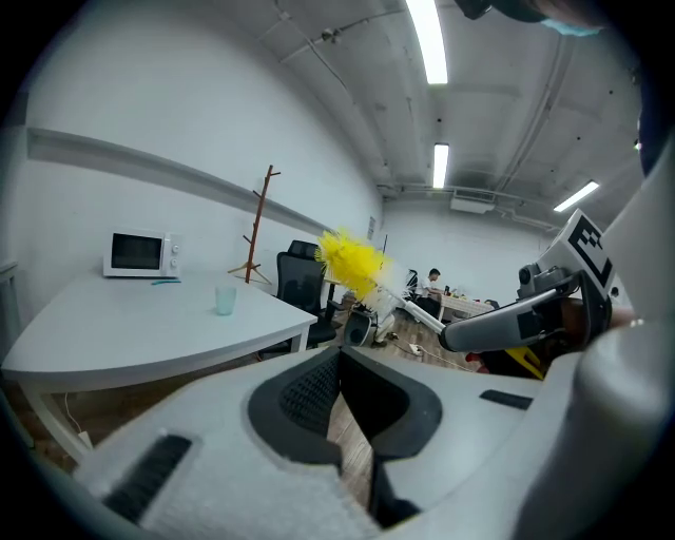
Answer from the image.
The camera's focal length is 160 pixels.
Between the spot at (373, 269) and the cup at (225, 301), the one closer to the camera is the spot at (373, 269).
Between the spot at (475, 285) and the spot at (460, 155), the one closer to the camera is the spot at (460, 155).
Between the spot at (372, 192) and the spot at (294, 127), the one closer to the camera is the spot at (294, 127).
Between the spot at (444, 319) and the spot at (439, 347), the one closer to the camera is the spot at (439, 347).
